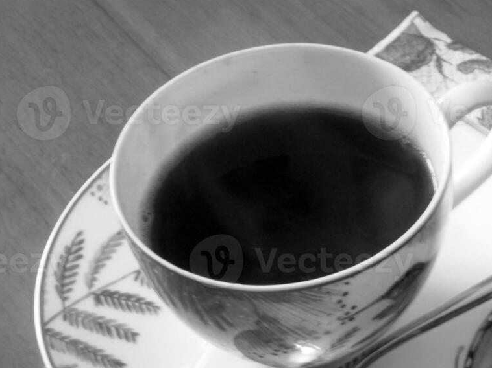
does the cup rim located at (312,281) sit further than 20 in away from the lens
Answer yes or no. no
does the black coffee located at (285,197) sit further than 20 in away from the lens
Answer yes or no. no
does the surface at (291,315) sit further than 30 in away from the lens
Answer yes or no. no
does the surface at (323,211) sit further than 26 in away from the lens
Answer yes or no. no
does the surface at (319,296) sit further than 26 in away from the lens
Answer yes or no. no
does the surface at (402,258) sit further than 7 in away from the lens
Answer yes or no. yes
